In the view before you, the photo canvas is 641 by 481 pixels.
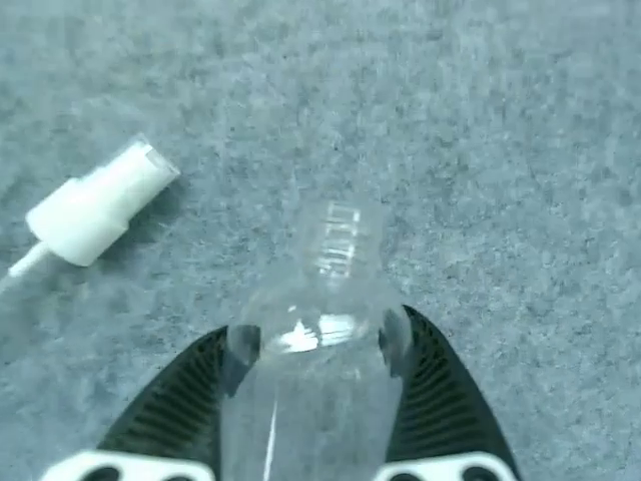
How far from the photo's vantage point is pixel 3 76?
5.59 inches

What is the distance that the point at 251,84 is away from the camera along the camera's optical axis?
152 mm

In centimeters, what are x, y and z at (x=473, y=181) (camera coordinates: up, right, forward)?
(2.2, 5.1, 16.5)

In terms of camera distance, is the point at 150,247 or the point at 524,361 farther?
the point at 524,361

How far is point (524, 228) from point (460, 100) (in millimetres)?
53

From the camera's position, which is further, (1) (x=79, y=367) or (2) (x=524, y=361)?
(2) (x=524, y=361)

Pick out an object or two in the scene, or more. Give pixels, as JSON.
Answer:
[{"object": "clear plastic bottle", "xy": [305, 372]}]

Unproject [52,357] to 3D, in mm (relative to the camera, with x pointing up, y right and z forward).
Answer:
(-39, -93, 151)

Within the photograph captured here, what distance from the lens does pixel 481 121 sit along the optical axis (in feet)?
0.54

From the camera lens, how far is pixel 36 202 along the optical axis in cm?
14.6

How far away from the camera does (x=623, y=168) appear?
0.17 metres

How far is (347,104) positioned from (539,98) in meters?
0.07

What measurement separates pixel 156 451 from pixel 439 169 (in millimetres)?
126

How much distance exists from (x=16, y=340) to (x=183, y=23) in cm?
11.8

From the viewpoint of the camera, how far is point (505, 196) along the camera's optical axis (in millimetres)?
167

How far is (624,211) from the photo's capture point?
0.17 m

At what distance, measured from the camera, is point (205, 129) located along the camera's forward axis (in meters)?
0.15
